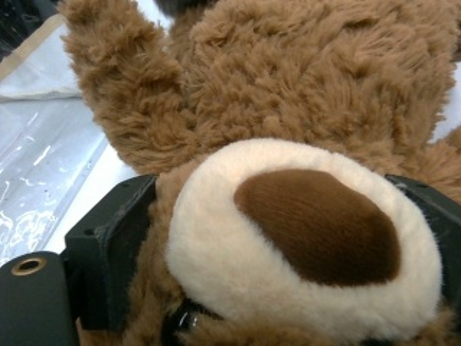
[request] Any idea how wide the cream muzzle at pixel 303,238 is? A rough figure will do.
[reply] Around 6 cm
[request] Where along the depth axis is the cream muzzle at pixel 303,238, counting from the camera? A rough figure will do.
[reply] Around 7 cm
